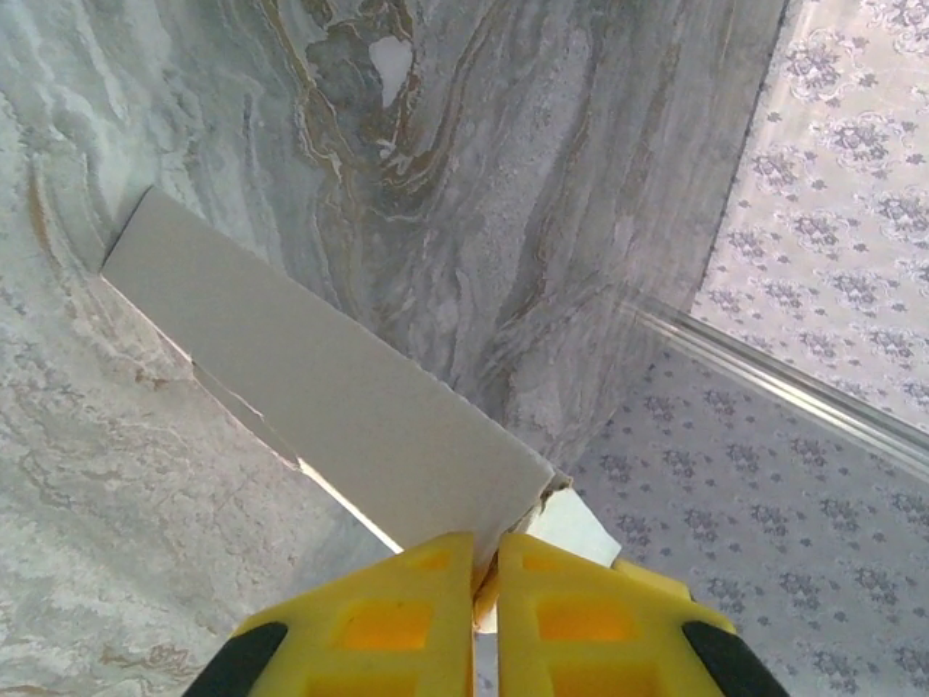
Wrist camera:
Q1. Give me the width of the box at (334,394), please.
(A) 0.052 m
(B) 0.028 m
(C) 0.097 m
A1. B

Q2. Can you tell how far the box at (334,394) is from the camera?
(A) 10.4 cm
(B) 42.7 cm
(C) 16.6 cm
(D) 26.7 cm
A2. A

